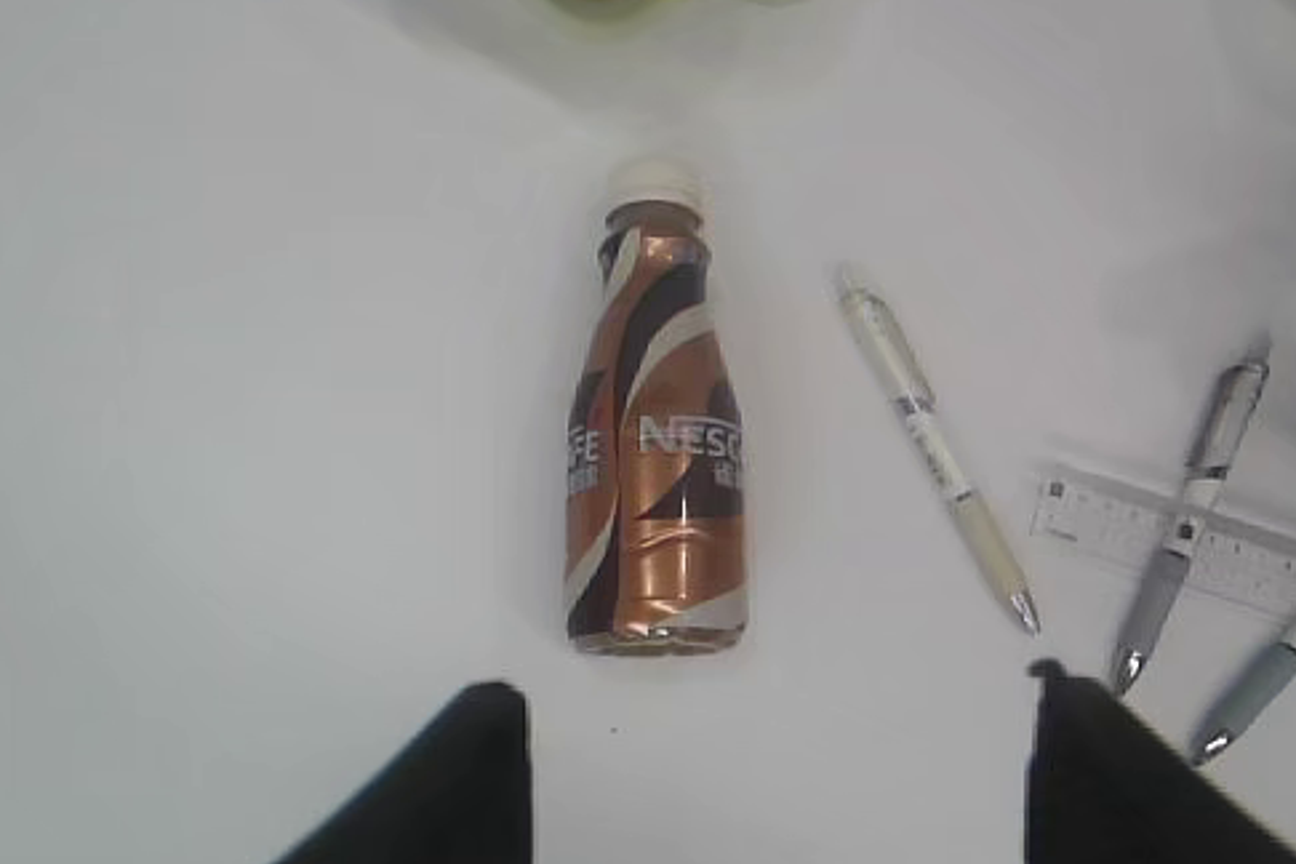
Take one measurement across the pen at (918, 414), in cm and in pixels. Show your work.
True size ≈ 14.6 cm
Endpoints: (844, 265), (1025, 627)
Apparent size = sqrt((1025 - 844)^2 + (627 - 265)^2) = 405 px
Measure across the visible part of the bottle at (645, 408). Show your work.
True size ≈ 5.3 cm
Endpoints: (572, 408), (737, 408)
Apparent size = 737 - 572 = 165 px
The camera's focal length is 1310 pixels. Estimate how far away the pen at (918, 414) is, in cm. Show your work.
Depth = focal length * true size / apparent size = 1310 * 14.6 / 405 = 47.2 cm
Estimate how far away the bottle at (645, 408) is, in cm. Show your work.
Depth = focal length * true size / apparent size = 1310 * 5.3 / 165 = 42.1 cm
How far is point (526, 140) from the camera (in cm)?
47.4
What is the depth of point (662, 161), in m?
0.443
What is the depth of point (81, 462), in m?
0.426
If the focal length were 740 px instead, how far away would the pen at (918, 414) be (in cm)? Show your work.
Depth = focal length * true size / apparent size = 740 * 14.6 / 405 = 26.7 cm
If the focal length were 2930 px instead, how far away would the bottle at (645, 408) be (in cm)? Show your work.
Depth = focal length * true size / apparent size = 2930 * 5.3 / 165 = 94.1 cm
